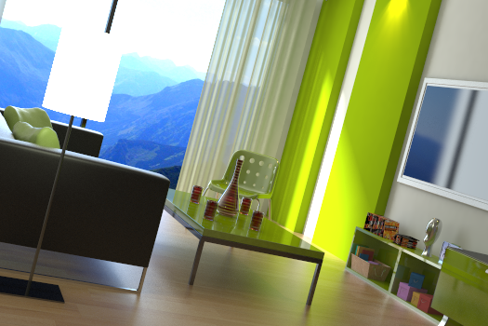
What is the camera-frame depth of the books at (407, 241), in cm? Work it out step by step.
Edges: (393, 237), (417, 245)
True size across the line of sight: about 20.0 cm
Size in the image = sqrt((417 - 393)^2 + (245 - 237)^2) = 25 px
Focal length: about 820 px
Depth = focal length * true size / size in the image = 820 * 20.0 / 25 = 656.0 cm
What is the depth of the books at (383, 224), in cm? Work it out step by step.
Edges: (365, 220), (397, 232)
True size across the line of sight: about 28.7 cm
Size in the image = sqrt((397 - 365)^2 + (232 - 220)^2) = 34 px
Depth = focal length * true size / size in the image = 820 * 28.7 / 34 = 692.2 cm
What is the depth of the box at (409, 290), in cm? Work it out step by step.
Edges: (399, 283), (426, 292)
True size across the line of sight: about 22.3 cm
Size in the image = sqrt((426 - 399)^2 + (292 - 283)^2) = 28 px
Depth = focal length * true size / size in the image = 820 * 22.3 / 28 = 653.1 cm
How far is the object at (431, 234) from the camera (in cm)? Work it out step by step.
Edges: (436, 217), (423, 256)
True size across the line of sight: about 31.3 cm
Size in the image = sqrt((436 - 423)^2 + (256 - 217)^2) = 41 px
Depth = focal length * true size / size in the image = 820 * 31.3 / 41 = 626.0 cm
